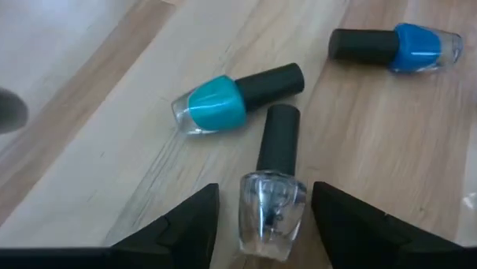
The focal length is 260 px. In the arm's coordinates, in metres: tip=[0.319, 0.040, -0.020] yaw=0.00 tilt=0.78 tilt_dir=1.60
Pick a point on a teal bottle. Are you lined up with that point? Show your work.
Teal bottle: pixel (220, 102)
Where the gripper would land if lowered vertically: (269, 188)
Error right in the picture ≈ -0.021 m
Error up in the picture ≈ 0.035 m
Picture right, in the arm's axes = (cos(yaw), sin(yaw)) = (cos(0.00), sin(0.00)) = (1.000, 0.000)
Picture up, in the arm's axes = (-sin(yaw), cos(yaw)) = (0.000, 1.000)
Move = error right * picture right + error up * picture up = -0.021 * (1.000, 0.000) + 0.035 * (0.000, 1.000) = (-0.021, 0.035) m
Goal = tip + move = (0.319, 0.040) + (-0.021, 0.035) = (0.298, 0.075) m
Distance to move = sqrt((-0.021)^2 + 0.035^2) = 0.041 m
Lined up (within 0.02 m)? 0.041 >= 0.02, so no
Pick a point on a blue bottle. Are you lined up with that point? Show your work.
Blue bottle: pixel (401, 47)
Where the gripper would land if lowered vertically: (269, 188)
Error right in the picture ≈ 0.069 m
Error up in the picture ≈ 0.068 m
Picture right, in the arm's axes = (cos(yaw), sin(yaw)) = (cos(0.00), sin(0.00)) = (1.000, 0.000)
Picture up, in the arm's axes = (-sin(yaw), cos(yaw)) = (0.000, 1.000)
Move = error right * picture right + error up * picture up = 0.069 * (1.000, 0.000) + 0.068 * (0.000, 1.000) = (0.069, 0.068) m
Goal = tip + move = (0.319, 0.040) + (0.069, 0.068) = (0.388, 0.108) m
Distance to move = sqrt(0.069^2 + 0.068^2) = 0.097 m
Lined up (within 0.02 m)? 0.097 >= 0.02, so no
